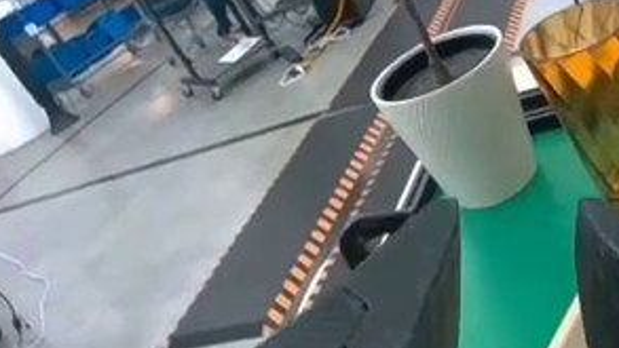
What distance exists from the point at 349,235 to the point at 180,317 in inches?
91.87

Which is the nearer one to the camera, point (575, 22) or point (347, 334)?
point (347, 334)

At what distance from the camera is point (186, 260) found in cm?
333.0

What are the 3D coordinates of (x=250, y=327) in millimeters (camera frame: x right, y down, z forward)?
(-192, 537, 2569)

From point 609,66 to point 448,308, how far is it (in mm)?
479

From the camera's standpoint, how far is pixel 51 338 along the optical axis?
338.5 cm

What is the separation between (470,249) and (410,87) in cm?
17.5

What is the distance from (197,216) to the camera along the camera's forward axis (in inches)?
145.69

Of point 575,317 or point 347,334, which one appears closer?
point 347,334

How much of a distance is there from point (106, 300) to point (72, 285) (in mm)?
430

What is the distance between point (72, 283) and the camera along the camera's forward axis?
3.790 meters

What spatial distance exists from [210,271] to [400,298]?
10.207ft

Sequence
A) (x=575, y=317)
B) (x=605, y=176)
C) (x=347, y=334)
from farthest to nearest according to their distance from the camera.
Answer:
(x=605, y=176)
(x=575, y=317)
(x=347, y=334)

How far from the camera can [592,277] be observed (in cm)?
9.1

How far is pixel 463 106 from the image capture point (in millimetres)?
605

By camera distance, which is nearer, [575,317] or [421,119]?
[575,317]

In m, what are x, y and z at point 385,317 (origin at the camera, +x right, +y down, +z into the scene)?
(0.008, 0.014, 0.069)

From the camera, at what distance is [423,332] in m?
0.067

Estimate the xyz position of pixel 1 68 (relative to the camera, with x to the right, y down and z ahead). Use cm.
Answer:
(-248.8, -89.6, 620.7)

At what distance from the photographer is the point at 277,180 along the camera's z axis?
3.556 meters

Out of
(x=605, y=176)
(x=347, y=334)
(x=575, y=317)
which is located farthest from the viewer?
(x=605, y=176)

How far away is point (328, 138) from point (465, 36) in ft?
9.776

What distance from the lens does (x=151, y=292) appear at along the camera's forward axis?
325.4 centimetres
